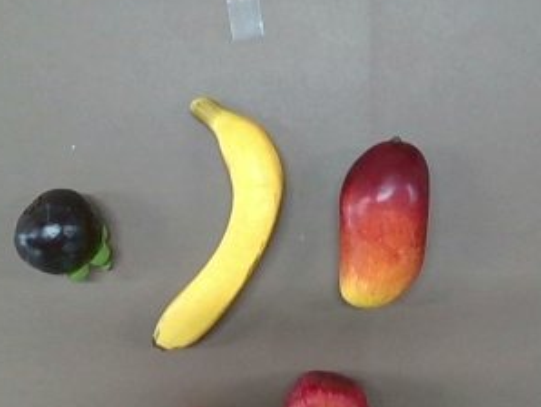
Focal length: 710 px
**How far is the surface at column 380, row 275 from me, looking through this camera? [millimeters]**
The depth is 487 millimeters.

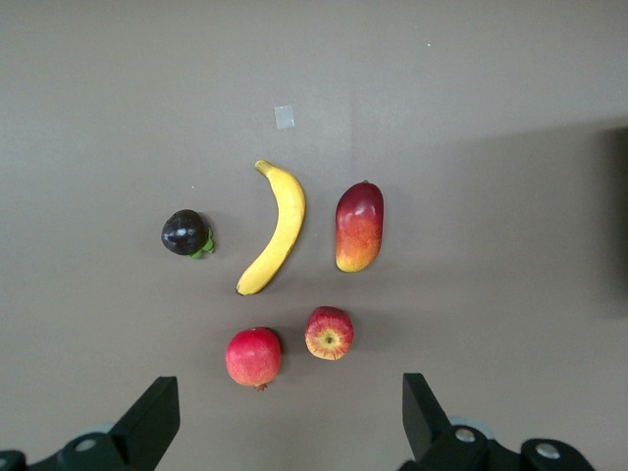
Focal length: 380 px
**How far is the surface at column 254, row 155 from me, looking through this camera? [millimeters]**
The depth is 534 millimeters.

